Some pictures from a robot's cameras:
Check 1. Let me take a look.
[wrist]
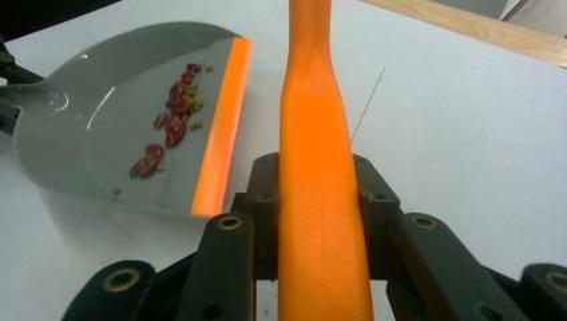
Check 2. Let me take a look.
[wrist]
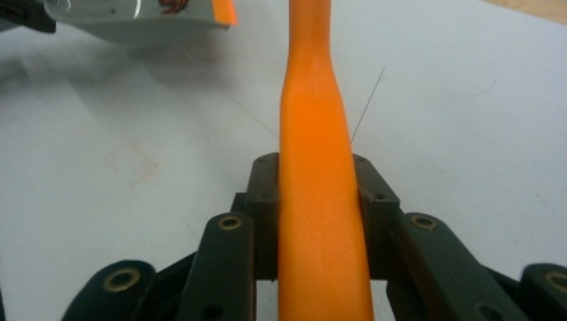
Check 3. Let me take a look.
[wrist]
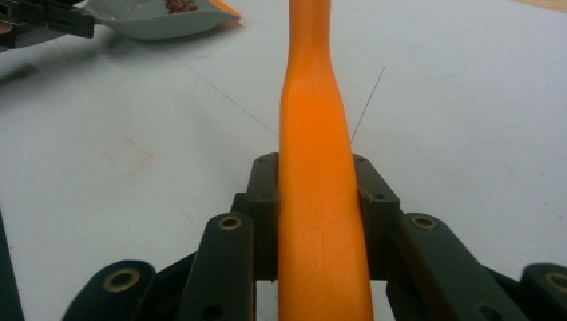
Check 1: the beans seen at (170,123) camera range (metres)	0.250
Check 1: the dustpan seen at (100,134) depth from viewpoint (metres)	0.254
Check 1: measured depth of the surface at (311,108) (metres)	0.103
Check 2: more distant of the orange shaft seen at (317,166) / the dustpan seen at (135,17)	dustpan
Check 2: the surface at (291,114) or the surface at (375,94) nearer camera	surface at (291,114)
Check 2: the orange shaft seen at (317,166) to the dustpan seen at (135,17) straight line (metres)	0.215
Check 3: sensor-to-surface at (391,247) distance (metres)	0.076
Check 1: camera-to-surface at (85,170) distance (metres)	0.227
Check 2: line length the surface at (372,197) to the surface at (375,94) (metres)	0.196
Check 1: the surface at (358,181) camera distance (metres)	0.086
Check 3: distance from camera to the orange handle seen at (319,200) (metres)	0.081
